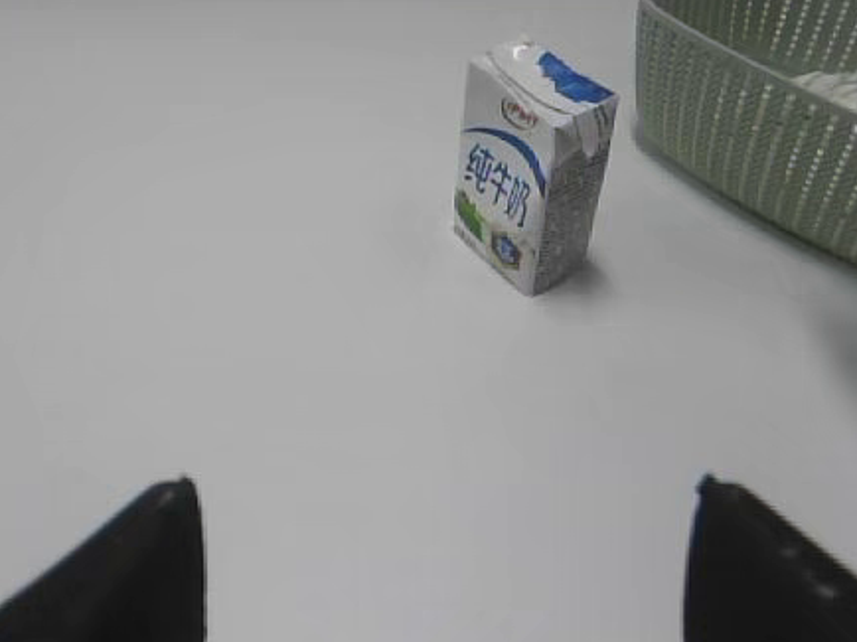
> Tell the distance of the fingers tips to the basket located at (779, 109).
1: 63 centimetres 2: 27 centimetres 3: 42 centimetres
3: 42 centimetres
